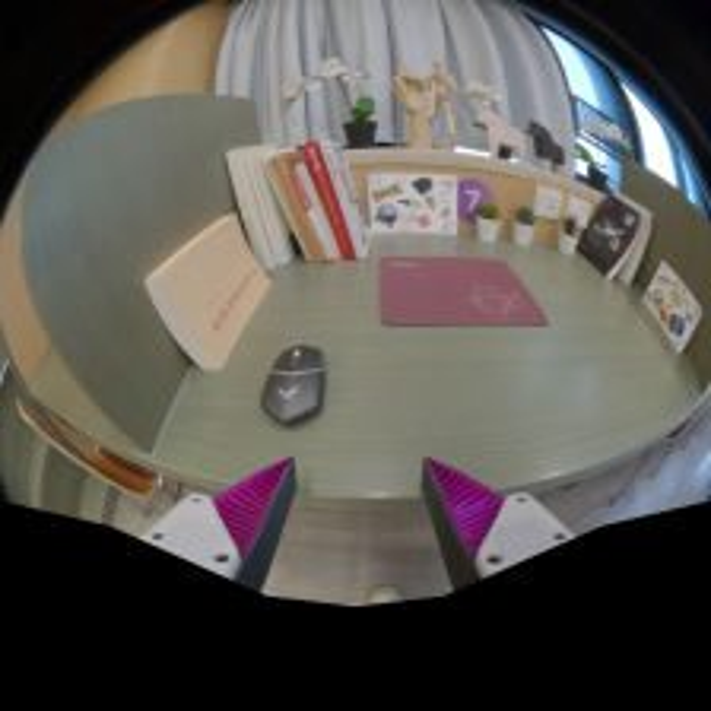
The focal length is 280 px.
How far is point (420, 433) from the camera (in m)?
0.253
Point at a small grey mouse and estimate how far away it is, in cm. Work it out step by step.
Location: (296, 388)
Opposite edges: (265, 387), (325, 387)
Span in the image = 325 - 265 = 60 px
Real span ≈ 6.4 cm
Distance = focal length × real span / span in the image = 280 × 6.4 / 60 = 29.9 cm
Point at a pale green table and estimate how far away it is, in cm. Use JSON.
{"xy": [541, 398], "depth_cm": 26.1}
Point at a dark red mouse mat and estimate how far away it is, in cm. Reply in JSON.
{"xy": [445, 293], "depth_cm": 41.6}
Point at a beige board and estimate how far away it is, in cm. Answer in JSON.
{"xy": [211, 293], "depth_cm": 33.6}
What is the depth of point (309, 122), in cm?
65.3
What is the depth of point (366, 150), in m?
0.507
